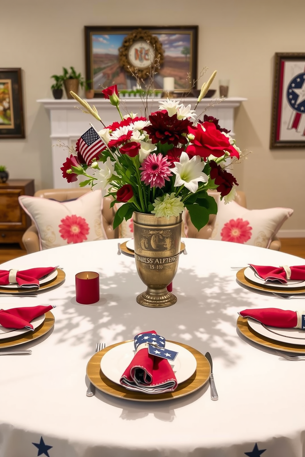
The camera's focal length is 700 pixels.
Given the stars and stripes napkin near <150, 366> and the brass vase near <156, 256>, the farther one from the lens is the brass vase.
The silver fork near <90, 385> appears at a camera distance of 1.86 meters.
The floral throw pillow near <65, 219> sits 3.95 meters from the camera.
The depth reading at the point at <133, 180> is 2.28 meters.
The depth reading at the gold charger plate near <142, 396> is 1.80 meters.
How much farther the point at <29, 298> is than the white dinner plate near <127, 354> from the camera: 0.53 meters.
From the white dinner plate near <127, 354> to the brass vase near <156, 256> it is 0.48 meters.
